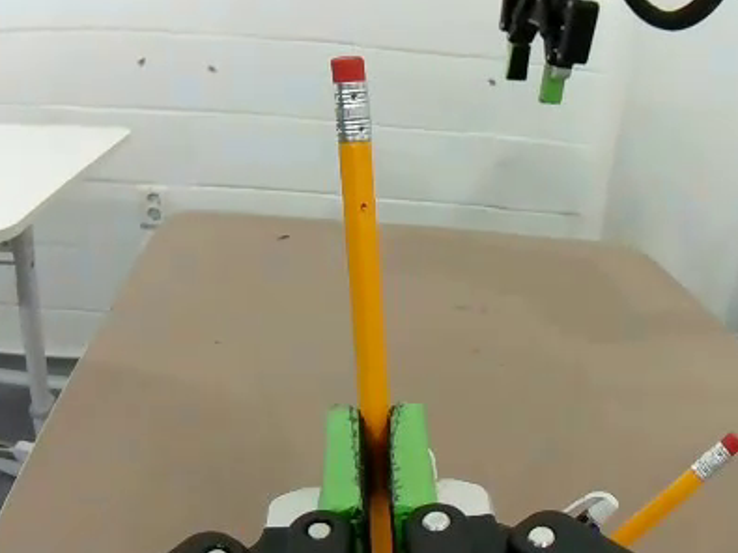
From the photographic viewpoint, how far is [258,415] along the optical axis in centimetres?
43.1

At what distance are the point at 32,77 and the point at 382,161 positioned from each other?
941 millimetres

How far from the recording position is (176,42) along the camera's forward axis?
61.03 inches

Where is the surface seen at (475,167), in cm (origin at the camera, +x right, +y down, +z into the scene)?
(28.1, -28.6, 175.0)

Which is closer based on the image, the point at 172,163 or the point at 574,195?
the point at 172,163

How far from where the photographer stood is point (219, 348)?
501 millimetres

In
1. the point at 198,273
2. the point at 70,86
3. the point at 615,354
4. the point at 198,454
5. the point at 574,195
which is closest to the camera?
the point at 198,454

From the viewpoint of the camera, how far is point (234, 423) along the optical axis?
420mm

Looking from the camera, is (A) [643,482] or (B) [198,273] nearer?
(A) [643,482]

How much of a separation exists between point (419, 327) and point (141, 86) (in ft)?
4.256

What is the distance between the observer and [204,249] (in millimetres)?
674

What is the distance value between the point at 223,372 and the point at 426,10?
1.343 m

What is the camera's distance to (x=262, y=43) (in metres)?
1.573

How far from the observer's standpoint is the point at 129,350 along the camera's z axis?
0.479 meters

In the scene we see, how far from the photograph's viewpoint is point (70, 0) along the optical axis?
1.475 m

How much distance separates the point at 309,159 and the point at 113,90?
536mm

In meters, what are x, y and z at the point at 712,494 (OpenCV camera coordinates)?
(0.226, 0.143, 0.391)
